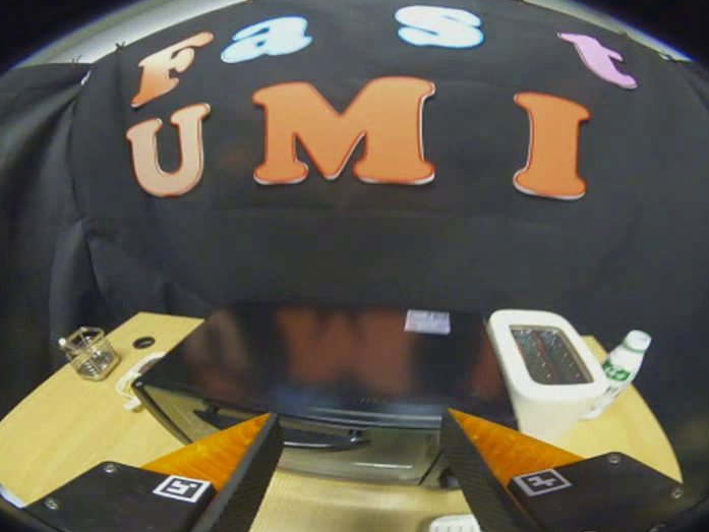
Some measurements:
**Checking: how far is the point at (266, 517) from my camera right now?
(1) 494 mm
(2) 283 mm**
2

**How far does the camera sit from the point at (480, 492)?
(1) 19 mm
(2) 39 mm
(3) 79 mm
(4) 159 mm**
3

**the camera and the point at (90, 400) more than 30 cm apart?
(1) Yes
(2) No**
1

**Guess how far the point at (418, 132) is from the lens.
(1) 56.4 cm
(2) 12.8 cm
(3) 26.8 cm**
1

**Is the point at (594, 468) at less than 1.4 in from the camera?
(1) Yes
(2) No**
2

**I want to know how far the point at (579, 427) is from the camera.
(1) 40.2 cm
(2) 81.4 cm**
1

